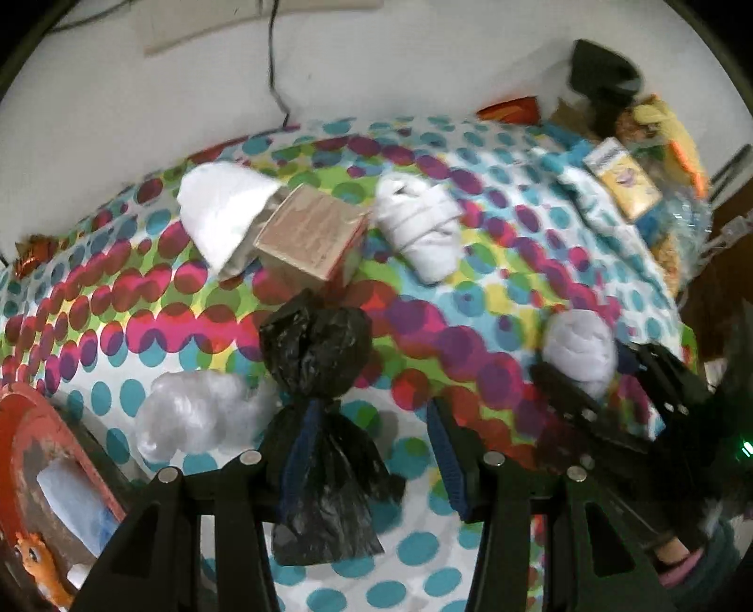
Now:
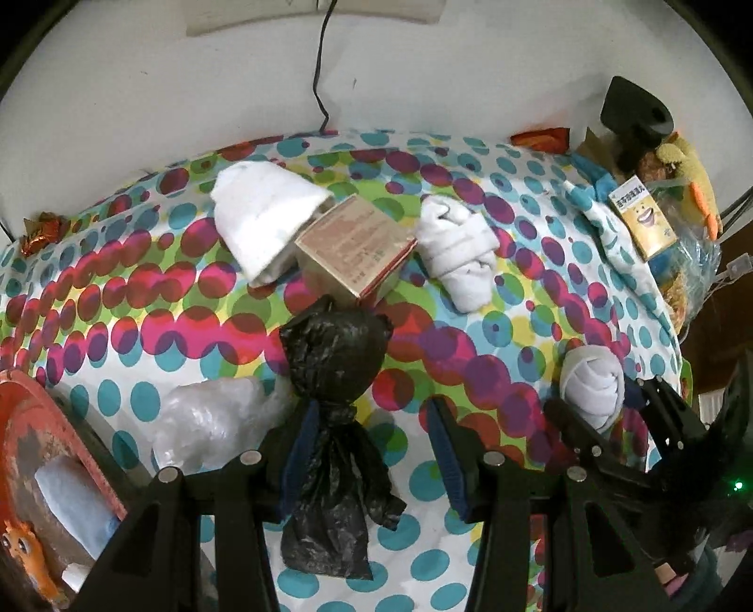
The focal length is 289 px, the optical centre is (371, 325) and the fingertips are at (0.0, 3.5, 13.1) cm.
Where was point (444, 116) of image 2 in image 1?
[406, 99]
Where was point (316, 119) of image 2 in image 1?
[277, 116]
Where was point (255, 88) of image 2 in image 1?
[215, 94]
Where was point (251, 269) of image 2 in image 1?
[215, 263]
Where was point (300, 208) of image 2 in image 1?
[253, 201]
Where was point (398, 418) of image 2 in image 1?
[369, 395]
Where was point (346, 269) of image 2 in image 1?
[307, 257]
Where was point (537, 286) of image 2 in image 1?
[511, 254]
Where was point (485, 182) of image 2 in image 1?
[450, 157]
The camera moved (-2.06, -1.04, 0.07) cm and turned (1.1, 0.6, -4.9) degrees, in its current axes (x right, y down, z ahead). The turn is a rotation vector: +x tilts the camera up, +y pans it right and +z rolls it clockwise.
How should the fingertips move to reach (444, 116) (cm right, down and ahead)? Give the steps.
In image 1: (406, 99)
Lens distortion: too large to triangulate
Depth ≈ 21.0 cm
Right of the camera ≈ 6.7 cm
Down from the camera ≈ -19.3 cm
From the fingertips = (right, down, depth) - fingertips = (6.7, -19.3, 21.0) - (0.0, 3.5, 13.1) = (6.7, -22.8, 7.9) cm
Between the fingers? no
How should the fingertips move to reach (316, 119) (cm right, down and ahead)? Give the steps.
In image 1: (277, 116)
Lens distortion: too large to triangulate
Depth ≈ 19.0 cm
Right of the camera ≈ -4.5 cm
Down from the camera ≈ -16.8 cm
From the fingertips = (right, down, depth) - fingertips = (-4.5, -16.8, 19.0) - (0.0, 3.5, 13.1) = (-4.5, -20.3, 5.9) cm
Between the fingers? no
